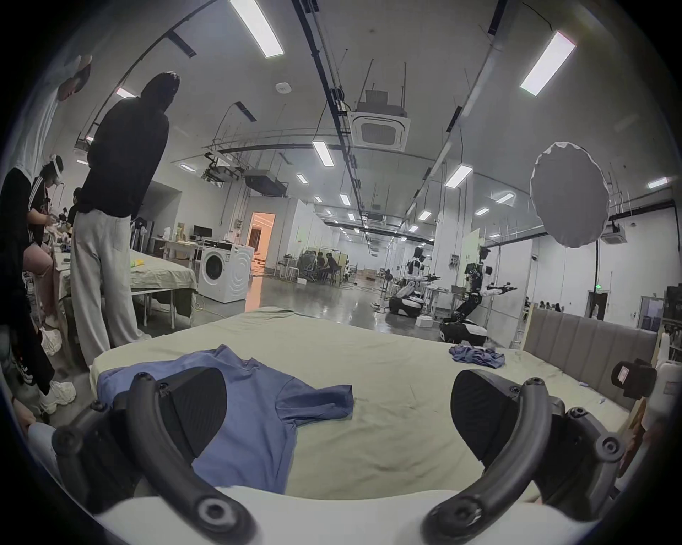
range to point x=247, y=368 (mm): 515
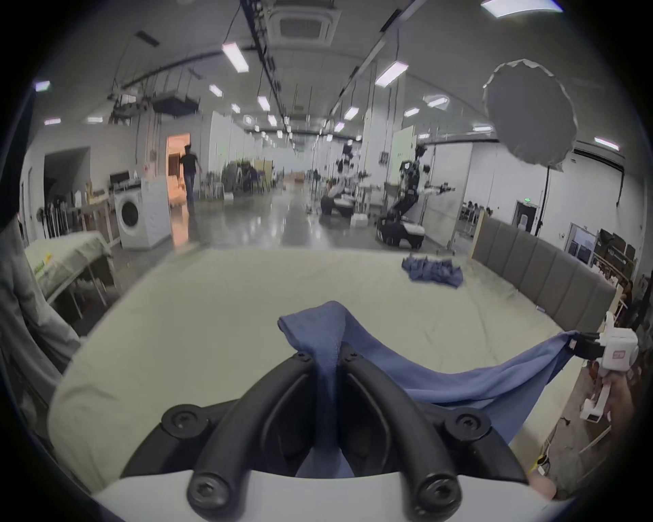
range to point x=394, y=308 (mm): 622
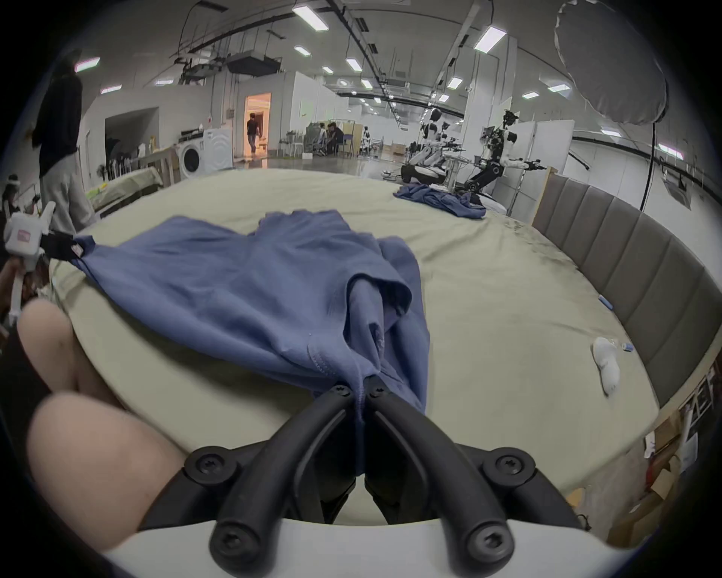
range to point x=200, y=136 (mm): 1689
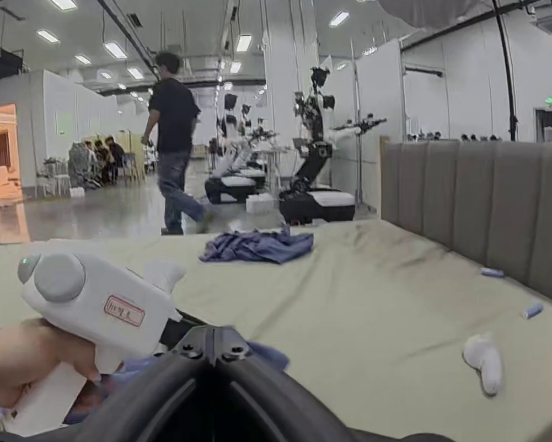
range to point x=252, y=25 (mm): 6793
